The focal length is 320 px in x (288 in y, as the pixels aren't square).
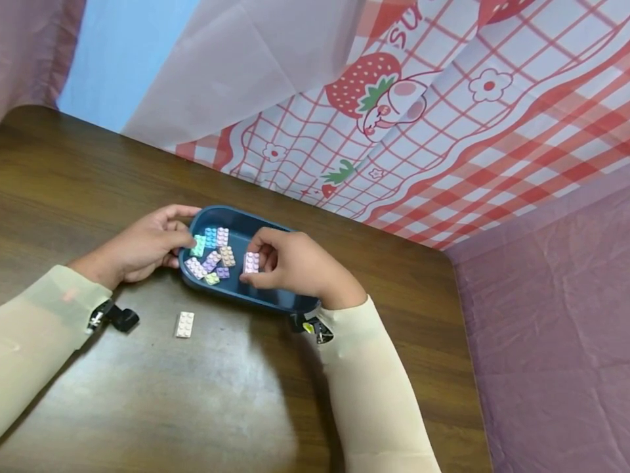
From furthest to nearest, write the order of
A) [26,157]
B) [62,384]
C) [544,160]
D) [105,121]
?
[544,160], [105,121], [26,157], [62,384]

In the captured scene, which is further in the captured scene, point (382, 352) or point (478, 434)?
point (478, 434)

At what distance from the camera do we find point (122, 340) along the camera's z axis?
413 millimetres

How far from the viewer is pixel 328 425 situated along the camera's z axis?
1.646ft

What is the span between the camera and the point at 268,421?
1.502 ft

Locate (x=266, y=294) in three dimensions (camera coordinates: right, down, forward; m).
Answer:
(-0.087, 0.114, 0.560)

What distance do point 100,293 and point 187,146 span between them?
0.351 m

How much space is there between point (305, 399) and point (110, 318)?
0.320 m

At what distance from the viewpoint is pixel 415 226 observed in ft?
2.520

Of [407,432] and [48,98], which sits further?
[48,98]

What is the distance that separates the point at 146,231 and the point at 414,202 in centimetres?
51.4

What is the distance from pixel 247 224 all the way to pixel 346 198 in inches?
9.07

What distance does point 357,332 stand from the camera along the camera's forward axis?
0.414 m

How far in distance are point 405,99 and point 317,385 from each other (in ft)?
1.630

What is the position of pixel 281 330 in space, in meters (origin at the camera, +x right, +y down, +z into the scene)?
(-0.058, 0.175, 0.536)

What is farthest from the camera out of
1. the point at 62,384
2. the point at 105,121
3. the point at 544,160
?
the point at 544,160

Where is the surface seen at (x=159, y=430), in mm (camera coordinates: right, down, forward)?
(-198, 273, 386)

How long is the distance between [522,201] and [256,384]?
0.650 metres

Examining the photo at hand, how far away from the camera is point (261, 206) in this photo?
2.139 ft

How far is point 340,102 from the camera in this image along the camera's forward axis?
0.488m

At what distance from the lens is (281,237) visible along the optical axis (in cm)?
44.9

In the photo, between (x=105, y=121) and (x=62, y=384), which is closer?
(x=62, y=384)

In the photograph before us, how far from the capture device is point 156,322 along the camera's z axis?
1.458 ft
